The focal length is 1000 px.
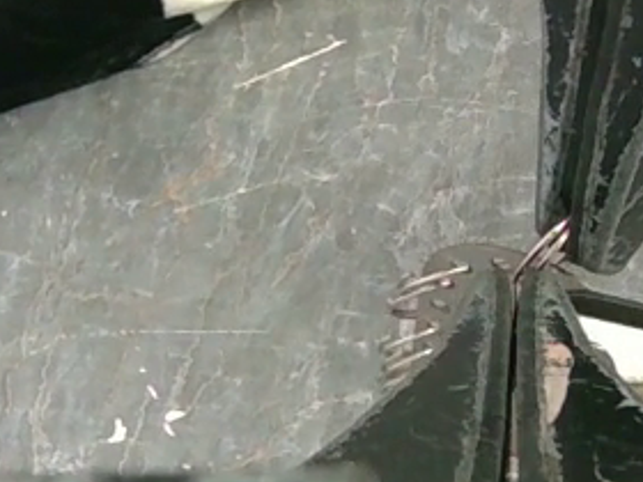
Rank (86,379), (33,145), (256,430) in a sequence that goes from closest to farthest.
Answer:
(256,430), (86,379), (33,145)

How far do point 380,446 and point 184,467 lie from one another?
15.29 inches

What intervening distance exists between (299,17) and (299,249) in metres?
0.170

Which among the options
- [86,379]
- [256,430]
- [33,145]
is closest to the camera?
[256,430]

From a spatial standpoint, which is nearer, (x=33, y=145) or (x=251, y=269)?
(x=251, y=269)

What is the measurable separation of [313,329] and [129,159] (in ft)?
0.514

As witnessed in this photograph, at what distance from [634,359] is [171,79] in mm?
486

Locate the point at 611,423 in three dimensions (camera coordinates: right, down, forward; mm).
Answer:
(26, 17, 88)

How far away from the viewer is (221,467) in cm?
45.8

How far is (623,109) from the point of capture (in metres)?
0.119

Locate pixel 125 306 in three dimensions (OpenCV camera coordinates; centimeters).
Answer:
(-9.2, 3.1, 51.7)

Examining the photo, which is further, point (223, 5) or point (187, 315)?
point (223, 5)

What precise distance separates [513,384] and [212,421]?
380 millimetres

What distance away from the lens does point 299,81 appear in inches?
22.85

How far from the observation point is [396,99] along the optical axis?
55.8cm

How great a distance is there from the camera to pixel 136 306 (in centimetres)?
51.6

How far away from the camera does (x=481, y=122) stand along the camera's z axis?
0.537 metres

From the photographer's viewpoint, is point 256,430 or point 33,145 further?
point 33,145

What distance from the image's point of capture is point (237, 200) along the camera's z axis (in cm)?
54.1

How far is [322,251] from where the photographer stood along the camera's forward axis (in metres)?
0.511

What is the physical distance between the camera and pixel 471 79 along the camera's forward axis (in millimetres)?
556

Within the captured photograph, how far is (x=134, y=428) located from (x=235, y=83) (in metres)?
0.210

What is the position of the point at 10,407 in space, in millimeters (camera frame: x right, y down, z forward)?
(-138, 75, 499)
